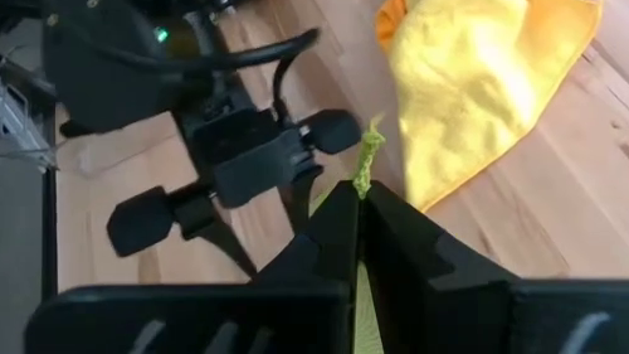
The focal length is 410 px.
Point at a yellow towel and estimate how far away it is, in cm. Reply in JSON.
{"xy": [486, 27], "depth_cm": 35.6}
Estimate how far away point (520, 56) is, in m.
0.38
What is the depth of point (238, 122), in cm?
26.6
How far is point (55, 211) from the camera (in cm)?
50.4
